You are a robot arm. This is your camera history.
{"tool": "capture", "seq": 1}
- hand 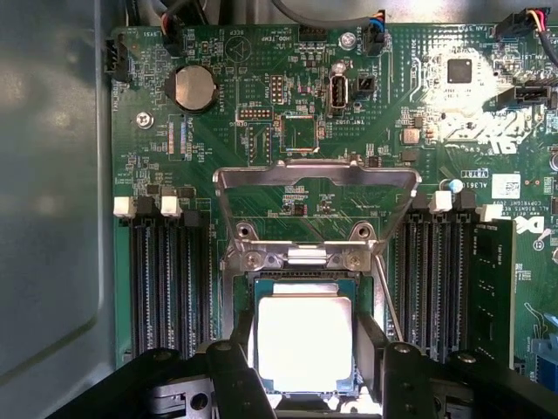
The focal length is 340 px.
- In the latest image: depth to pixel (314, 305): 6.0 inches
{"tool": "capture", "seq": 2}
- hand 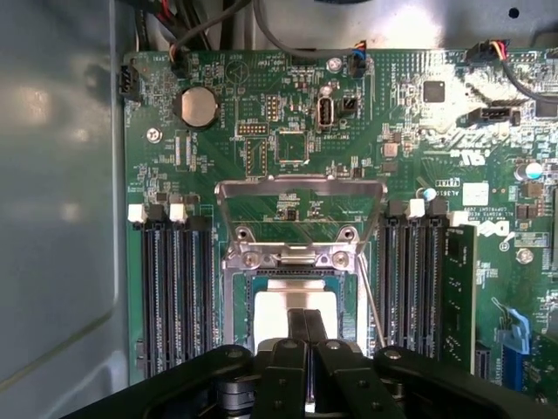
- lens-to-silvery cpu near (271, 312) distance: 6.9 inches
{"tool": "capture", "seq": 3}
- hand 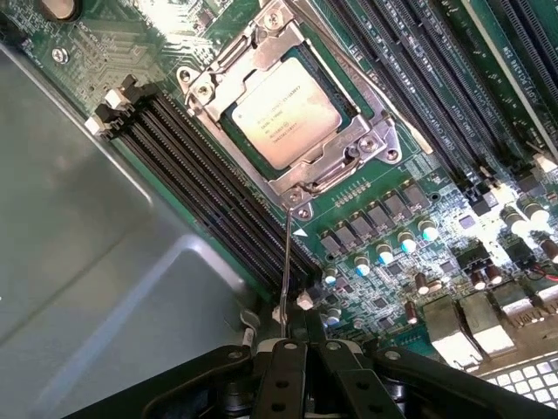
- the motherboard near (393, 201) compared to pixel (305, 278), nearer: The motherboard near (393, 201)
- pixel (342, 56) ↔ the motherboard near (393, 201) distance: 2.9 inches
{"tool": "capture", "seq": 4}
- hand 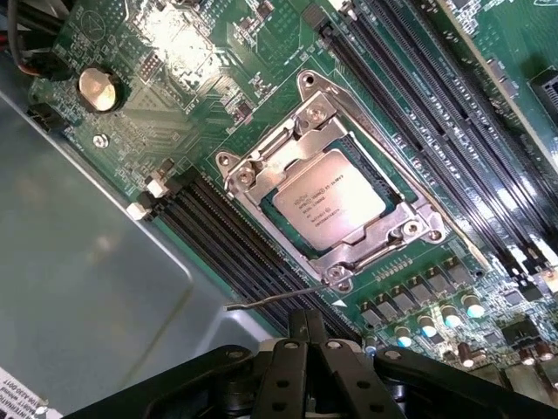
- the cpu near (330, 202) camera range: 6.4 inches
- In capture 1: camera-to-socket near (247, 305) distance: 6.4 inches
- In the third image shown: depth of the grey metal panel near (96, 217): 6.6 inches
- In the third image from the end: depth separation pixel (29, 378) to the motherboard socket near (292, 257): 2.3 inches
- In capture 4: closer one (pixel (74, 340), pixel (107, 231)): Pixel (74, 340)
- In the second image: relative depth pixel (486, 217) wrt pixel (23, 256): 2.5 inches
